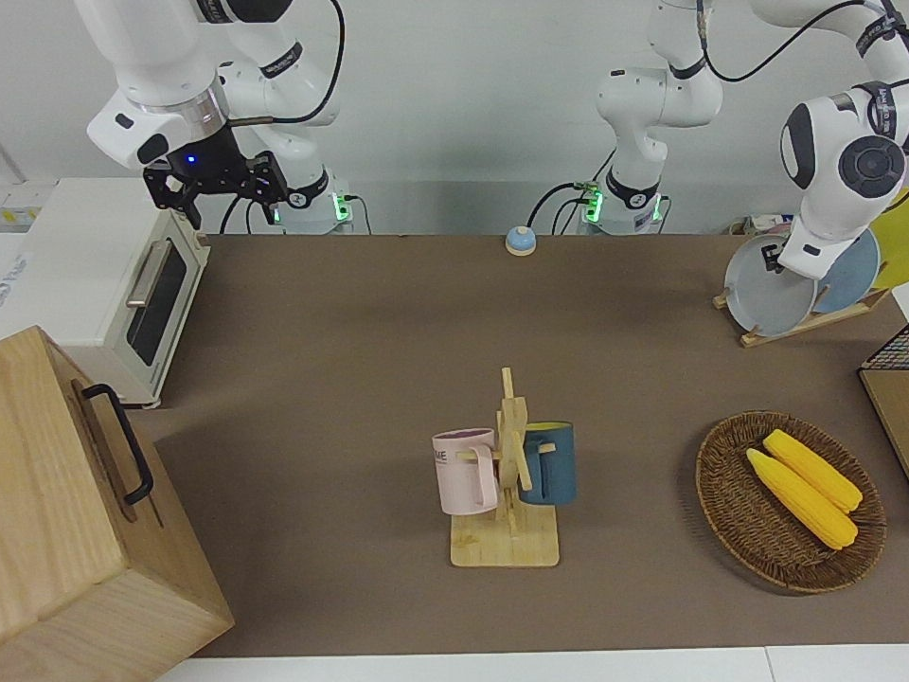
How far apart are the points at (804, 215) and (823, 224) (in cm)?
3.4
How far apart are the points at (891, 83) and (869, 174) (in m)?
0.15
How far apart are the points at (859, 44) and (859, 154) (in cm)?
22.0
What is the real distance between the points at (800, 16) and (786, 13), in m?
0.02
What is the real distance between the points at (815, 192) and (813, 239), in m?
0.09
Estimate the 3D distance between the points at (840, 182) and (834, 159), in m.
0.03
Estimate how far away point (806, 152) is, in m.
0.74
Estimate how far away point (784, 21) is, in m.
0.80
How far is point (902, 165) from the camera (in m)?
0.67
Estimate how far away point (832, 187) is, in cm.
69.8
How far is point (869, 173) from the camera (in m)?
0.67
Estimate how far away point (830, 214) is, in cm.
73.1
